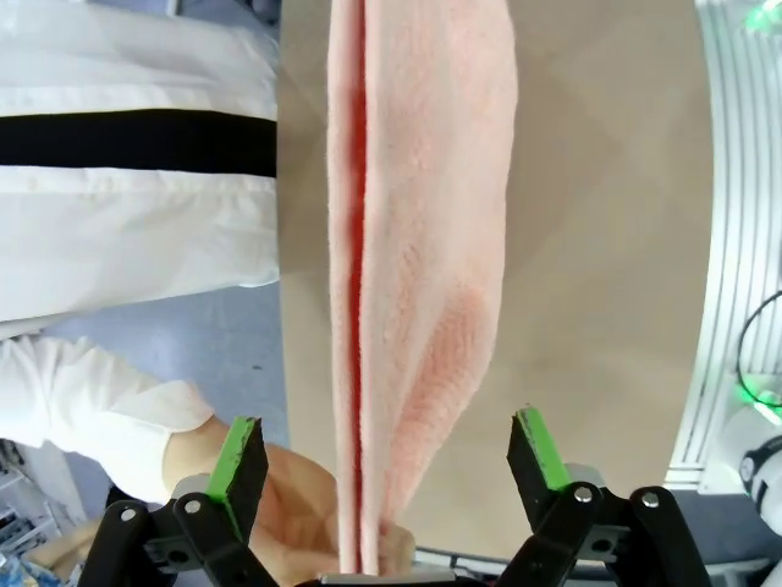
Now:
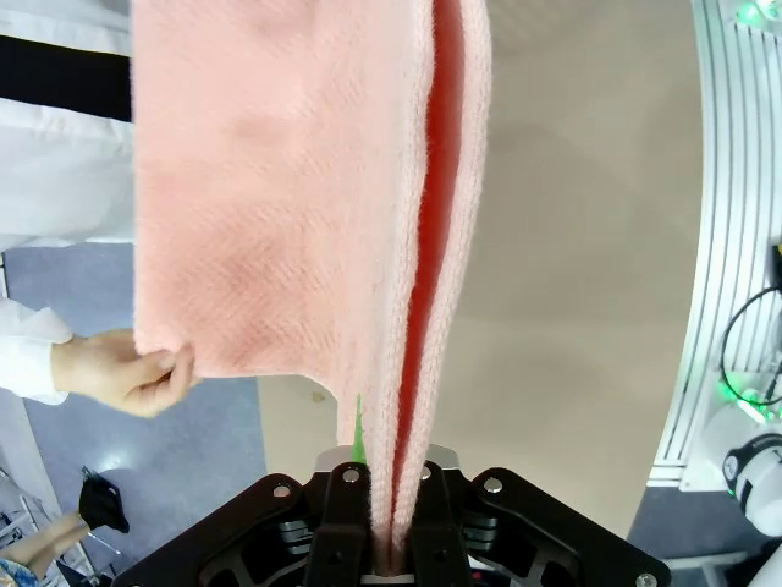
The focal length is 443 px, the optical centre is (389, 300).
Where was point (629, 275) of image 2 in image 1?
[643, 280]
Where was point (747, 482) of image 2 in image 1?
[762, 483]
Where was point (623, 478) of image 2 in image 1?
[640, 479]
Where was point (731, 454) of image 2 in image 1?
[747, 455]
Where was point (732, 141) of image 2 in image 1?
[743, 145]
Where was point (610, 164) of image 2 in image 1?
[621, 172]
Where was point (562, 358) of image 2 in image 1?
[579, 361]
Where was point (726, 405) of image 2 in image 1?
[743, 407]
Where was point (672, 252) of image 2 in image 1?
[684, 256]
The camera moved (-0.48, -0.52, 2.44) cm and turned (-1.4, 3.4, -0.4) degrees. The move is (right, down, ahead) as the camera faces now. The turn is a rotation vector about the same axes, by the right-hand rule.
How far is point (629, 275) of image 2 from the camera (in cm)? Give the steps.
Same point in image 1: (643, 280)
Lens distortion: too large to triangulate
Depth by eye: about 48.6 cm
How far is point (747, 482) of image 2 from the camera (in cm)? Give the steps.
Same point in image 1: (762, 483)
Lens distortion: too large to triangulate
Depth by eye: about 45.3 cm
